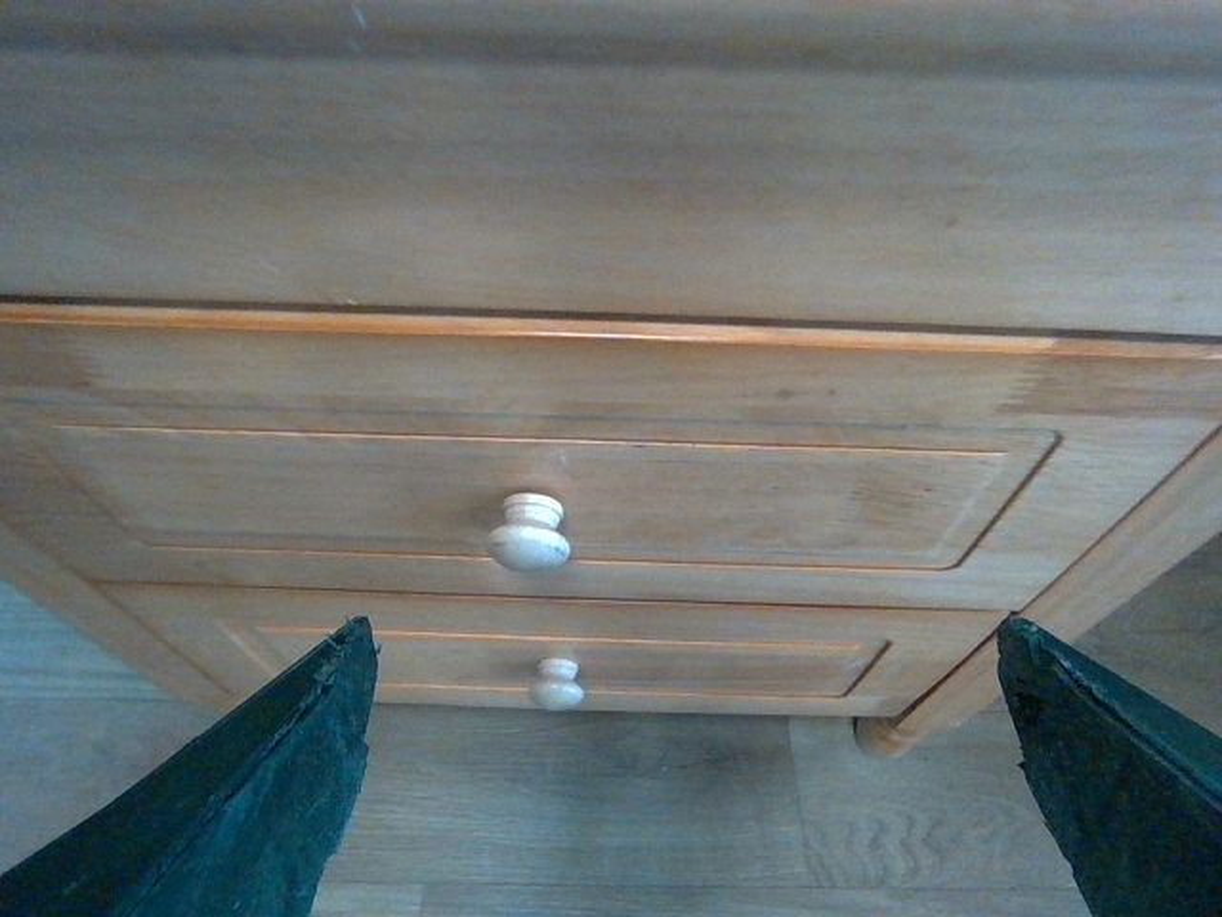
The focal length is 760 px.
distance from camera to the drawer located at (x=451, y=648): 13.6 in
